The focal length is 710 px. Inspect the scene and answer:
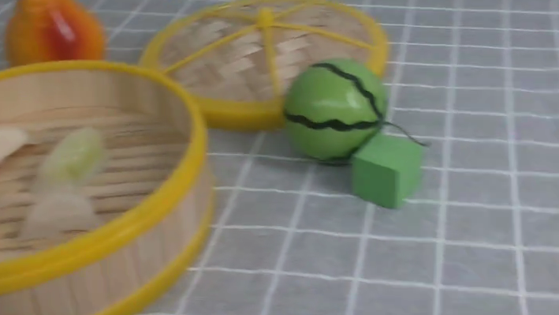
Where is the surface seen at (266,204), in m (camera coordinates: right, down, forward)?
(-0.009, 0.032, 0.498)

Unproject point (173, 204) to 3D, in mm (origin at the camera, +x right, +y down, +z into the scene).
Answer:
(-61, 27, 420)

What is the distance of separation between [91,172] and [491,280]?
0.27 m

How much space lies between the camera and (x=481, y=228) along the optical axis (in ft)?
1.51

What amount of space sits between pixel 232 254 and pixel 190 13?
37.5 centimetres

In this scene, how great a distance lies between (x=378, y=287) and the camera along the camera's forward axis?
0.43 meters

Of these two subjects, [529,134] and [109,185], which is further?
[529,134]

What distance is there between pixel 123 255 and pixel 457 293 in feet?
0.63

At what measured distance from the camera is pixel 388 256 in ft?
1.47

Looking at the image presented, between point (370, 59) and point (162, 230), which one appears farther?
point (370, 59)

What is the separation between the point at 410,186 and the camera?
48.7cm

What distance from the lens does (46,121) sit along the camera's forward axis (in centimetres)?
55.2

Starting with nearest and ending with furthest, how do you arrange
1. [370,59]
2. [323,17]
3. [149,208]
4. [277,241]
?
[149,208] → [277,241] → [370,59] → [323,17]

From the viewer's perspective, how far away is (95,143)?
496mm

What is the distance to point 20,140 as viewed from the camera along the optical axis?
514mm

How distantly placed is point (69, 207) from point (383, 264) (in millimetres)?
191

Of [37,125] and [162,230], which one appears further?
[37,125]

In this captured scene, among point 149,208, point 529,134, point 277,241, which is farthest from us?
point 529,134

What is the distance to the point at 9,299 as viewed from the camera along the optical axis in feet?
1.25

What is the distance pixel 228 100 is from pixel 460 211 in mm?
212

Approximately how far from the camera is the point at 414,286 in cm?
42.3

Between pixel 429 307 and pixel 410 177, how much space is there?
10.2 cm

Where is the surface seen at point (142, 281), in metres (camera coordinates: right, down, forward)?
(-0.078, 0.071, 0.422)
